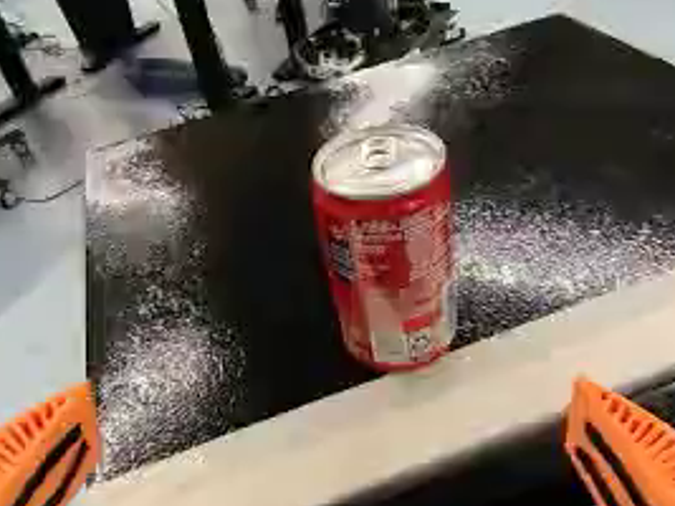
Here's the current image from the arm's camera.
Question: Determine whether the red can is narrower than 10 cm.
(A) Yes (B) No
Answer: A

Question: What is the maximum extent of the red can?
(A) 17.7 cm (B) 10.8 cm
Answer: B

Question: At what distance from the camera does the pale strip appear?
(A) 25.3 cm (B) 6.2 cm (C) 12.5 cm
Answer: A

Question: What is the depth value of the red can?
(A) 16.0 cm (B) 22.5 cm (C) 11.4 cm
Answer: B

